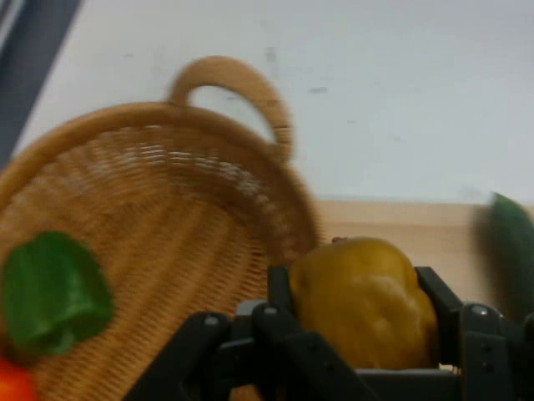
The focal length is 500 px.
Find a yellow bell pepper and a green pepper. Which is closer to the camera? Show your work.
Yellow bell pepper: at (363, 302), depth ≈ 14.6 cm
Green pepper: at (52, 292), depth ≈ 35.0 cm
Comparison: 14.6 < 35.0
Answer: yellow bell pepper
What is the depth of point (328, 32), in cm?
52.5
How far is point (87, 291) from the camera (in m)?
0.361
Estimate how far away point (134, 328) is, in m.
0.396
